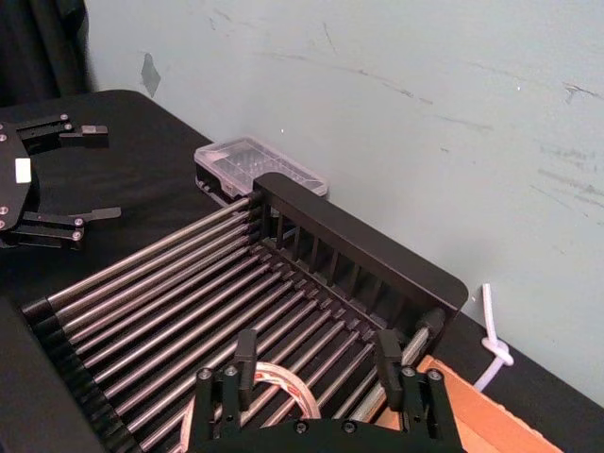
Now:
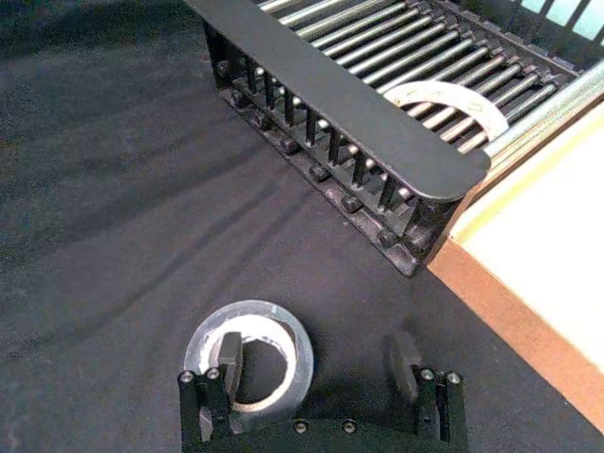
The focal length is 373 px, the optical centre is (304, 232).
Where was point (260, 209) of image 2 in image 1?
out of view
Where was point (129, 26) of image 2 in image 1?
out of view
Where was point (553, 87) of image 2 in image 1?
[372, 345]
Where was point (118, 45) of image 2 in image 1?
out of view
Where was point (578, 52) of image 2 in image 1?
[388, 313]
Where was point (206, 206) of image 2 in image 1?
out of view
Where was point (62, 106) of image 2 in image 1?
out of view
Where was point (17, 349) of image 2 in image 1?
out of view
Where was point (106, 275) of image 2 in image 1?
out of view
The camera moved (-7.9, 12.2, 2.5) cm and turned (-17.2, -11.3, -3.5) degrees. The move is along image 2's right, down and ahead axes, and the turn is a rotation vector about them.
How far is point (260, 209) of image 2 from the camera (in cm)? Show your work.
Same point in image 1: out of view, so can't triangulate
Estimated depth: about 24.5 cm
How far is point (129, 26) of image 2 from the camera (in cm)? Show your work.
Same point in image 1: out of view, so can't triangulate
Estimated depth: about 36.5 cm
